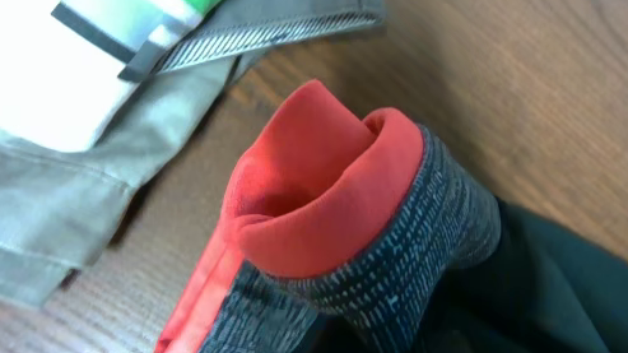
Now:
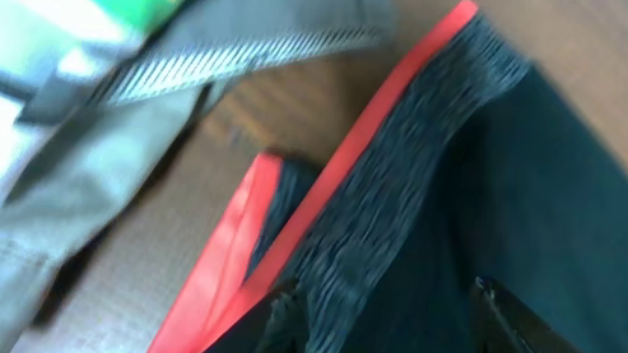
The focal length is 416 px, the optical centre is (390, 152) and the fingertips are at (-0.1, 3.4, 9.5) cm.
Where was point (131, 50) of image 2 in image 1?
[191, 29]
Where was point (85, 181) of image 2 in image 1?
[150, 130]
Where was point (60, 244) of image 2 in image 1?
[135, 176]
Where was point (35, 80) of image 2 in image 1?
[134, 47]
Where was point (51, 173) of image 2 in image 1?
[123, 124]
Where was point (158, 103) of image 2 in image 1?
[201, 72]
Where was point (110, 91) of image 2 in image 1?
[168, 61]
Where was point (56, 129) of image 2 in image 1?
[137, 86]
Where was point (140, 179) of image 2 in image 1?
[189, 130]
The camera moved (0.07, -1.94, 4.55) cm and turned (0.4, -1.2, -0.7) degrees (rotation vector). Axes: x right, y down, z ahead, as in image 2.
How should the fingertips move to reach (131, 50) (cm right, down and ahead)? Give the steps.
In image 1: (191, 29)
Lens distortion: small
With the camera's turn undone = (191, 29) rotated by (-0.4, 1.2, 0.7) degrees = (203, 31)
Shift in x = 203 − 131 = 72 px
Pixels from centre = 203 − 390 = -187 px
Depth = (focal length × move right − pixels from centre × move ahead) ÷ shift = (416 × 0.07 − (-187) × 4.55) ÷ 72 = (29.12 − (-850.85)) ÷ 72 = 879.97 ÷ 72 = 12.2 cm
Right of the camera = (x − centre x) × depth ÷ focal length = (131 − 390) × 12.2 ÷ 416 = -7.6 cm
Down from the camera = (y − centre y) × depth ÷ focal length = (50 − 152) × 12.2 ÷ 416 = -3.0 cm
Offset = (right, down, depth) − fingertips = (-7.6, -3.0, 12.2) − (-0.1, 3.4, 9.5) = (-7.5, -6.4, 2.7) cm
Would the fingertips close on that exact spot? no
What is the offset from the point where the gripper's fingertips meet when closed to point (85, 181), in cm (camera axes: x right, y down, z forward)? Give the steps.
In image 1: (150, 130)
Lens distortion: small
With the camera's turn undone = (150, 130) rotated by (-0.4, 1.2, 0.7) degrees = (162, 130)
Shift in x = 162 − 85 = 77 px
Pixels from centre = 162 − 390 = -228 px
Depth = (focal length × move right − pixels from centre × move ahead) ÷ shift = (416 × 0.07 − (-228) × 4.55) ÷ 77 = (29.12 − (-1037.4)) ÷ 77 = 1066.52 ÷ 77 = 13.9 cm
Right of the camera = (x − centre x) × depth ÷ focal length = (85 − 390) × 13.9 ÷ 416 = -10.2 cm
Down from the camera = (y − centre y) × depth ÷ focal length = (181 − 152) × 13.9 ÷ 416 = 1.0 cm
Offset = (right, down, depth) − fingertips = (-10.2, 1.0, 13.9) − (-0.1, 3.4, 9.5) = (-10.1, -2.4, 4.4) cm
Would the fingertips close on that exact spot? no
